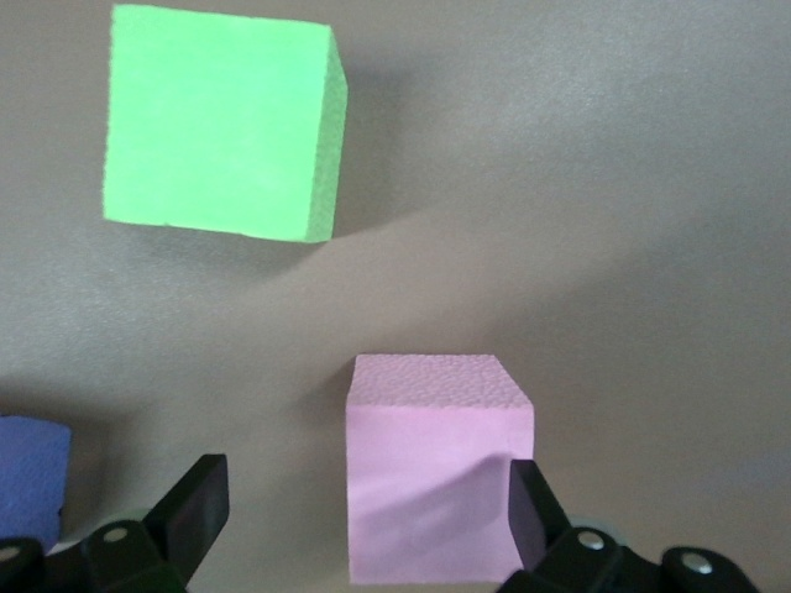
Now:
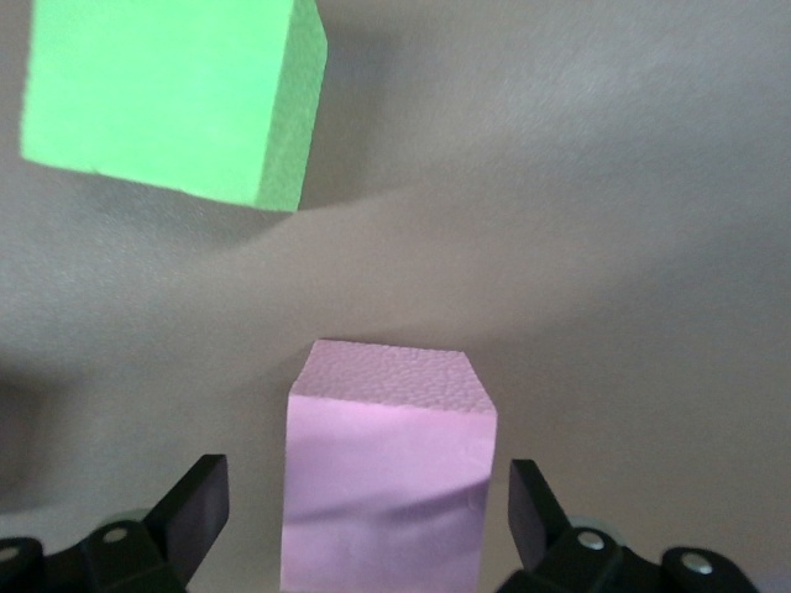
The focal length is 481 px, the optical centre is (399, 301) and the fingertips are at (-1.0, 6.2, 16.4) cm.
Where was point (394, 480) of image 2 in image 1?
[445, 475]
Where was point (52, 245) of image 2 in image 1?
[113, 289]
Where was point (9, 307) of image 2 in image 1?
[78, 348]
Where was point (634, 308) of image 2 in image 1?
[649, 300]
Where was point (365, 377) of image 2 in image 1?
[409, 384]
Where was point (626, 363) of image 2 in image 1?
[646, 352]
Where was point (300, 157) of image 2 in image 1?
[332, 191]
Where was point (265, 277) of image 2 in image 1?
[306, 301]
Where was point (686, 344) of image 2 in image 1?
[701, 329]
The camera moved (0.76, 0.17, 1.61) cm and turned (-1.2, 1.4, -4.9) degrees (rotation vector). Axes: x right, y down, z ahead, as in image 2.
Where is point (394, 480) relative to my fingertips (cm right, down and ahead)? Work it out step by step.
Same point in image 1: (445, 475)
Lens distortion: small
Corrected for the turn = (445, 475) rotated by (1.2, -1.4, 4.9) degrees = (418, 466)
Disparity in x = 418 - 394 = 24 px
Pixels from centre = 418 - 399 = 19 px
Depth = (focal length · move right - pixels from centre · move ahead) / disparity = (481 · 0.76 - 19 · 1.61) / 24 = (365.56 - 30.59) / 24 = 334.97 / 24 = 14.0 cm
Right of the camera = (x - centre x) · depth / focal length = (394 - 399) · 14.0 / 481 = -0.1 cm
Down from the camera = (y - centre y) · depth / focal length = (480 - 301) · 14.0 / 481 = 5.2 cm
Offset = (right, down, depth) - fingertips = (-0.1, 5.2, 14.0) - (-1.0, 6.2, 16.4) = (0.9, -1.0, -2.4) cm
Is that point where the fingertips would close? maybe
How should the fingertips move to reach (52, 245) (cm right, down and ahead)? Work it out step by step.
Same point in image 1: (113, 289)
Lens distortion: small
Corrected for the turn = (113, 289) rotated by (1.2, -1.4, 4.9) degrees = (99, 253)
Disparity in x = 99 - 52 = 47 px
Pixels from centre = 99 - 399 = -300 px
Depth = (focal length · move right - pixels from centre · move ahead) / disparity = (481 · 0.76 - (-300) · 1.61) / 47 = (365.56 - (-483)) / 47 = 848.56 / 47 = 18.1 cm
Right of the camera ≈ -13.2 cm
Down from the camera ≈ -2.2 cm
Offset = (right, down, depth) - fingertips = (-13.2, -2.2, 18.1) - (-1.0, 6.2, 16.4) = (-12.2, -8.4, 1.7) cm
Is that point where the fingertips would close? no
